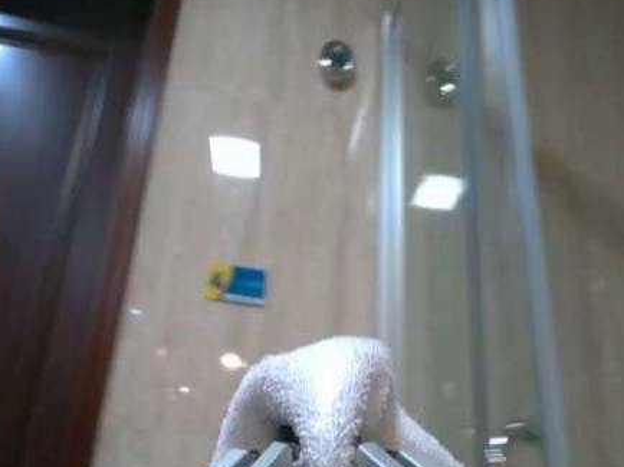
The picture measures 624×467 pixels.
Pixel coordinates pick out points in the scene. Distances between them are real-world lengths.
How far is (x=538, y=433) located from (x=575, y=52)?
115.3 centimetres

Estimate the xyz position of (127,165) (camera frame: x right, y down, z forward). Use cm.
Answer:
(-41.1, -11.2, 103.9)

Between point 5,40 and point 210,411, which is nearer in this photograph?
point 210,411

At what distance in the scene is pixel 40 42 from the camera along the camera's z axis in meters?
1.23

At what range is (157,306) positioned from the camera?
0.94 m

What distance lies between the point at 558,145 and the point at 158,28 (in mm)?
1031

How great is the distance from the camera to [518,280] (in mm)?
526

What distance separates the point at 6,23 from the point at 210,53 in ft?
1.81

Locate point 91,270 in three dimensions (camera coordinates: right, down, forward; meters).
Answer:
(-0.488, 0.062, 1.015)

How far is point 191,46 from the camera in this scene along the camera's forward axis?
1.22 m

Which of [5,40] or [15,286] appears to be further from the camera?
[5,40]

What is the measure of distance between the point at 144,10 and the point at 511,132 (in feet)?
3.40

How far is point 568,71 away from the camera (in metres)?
1.33

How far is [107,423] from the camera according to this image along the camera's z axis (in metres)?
0.84

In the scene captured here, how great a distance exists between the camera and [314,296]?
0.98 metres

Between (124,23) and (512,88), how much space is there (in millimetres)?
1036

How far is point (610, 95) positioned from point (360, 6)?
696 millimetres

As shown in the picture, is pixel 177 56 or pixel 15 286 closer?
pixel 15 286

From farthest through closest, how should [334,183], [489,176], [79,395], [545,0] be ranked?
[545,0]
[334,183]
[79,395]
[489,176]

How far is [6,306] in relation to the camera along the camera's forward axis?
97.1cm

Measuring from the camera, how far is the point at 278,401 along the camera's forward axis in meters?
0.20

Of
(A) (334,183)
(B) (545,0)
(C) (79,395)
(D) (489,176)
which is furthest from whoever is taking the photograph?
(B) (545,0)

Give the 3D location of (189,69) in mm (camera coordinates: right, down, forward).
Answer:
(-308, -306, 1192)
